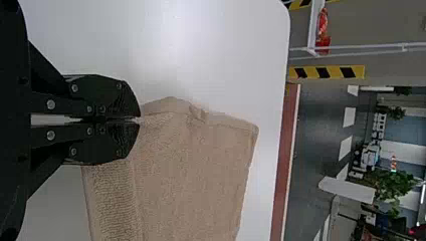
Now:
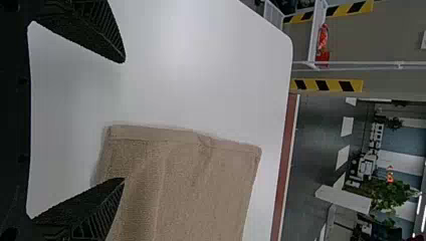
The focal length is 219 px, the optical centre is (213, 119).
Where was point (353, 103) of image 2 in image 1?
[355, 94]
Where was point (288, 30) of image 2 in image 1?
hidden
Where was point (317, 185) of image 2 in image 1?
[320, 176]
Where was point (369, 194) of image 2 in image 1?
[372, 184]
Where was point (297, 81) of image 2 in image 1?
[298, 70]
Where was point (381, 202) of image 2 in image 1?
[384, 192]
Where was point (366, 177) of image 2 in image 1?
[369, 168]
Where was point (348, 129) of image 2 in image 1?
[350, 119]
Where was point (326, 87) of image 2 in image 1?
[327, 75]
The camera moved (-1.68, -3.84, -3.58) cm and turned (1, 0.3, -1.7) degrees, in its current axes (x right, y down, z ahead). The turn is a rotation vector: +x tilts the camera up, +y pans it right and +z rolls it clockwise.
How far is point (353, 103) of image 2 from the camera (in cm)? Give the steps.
Match in image 1: (355, 94)
Lens distortion: small
Corrected for the turn = (355, 94) rotated by (-1, -0.3, 1.7) degrees = (354, 102)
Parallax in x = 354 - 353 = 1 px, too small to triangulate
Depth: about 679.7 cm
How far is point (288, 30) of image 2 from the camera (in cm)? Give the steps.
Match in image 1: hidden, so can't triangulate
Depth: about 209.9 cm
